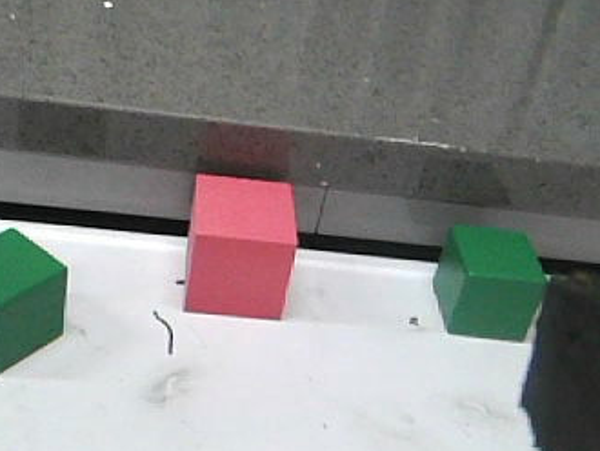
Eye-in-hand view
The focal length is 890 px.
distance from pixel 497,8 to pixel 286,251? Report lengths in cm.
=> about 36.6 centimetres
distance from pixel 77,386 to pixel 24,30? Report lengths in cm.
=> about 25.0 centimetres
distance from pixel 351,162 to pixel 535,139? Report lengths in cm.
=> about 12.1 centimetres
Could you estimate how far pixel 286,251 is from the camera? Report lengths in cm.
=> about 50.7 centimetres
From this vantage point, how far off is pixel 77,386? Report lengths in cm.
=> about 47.3 centimetres
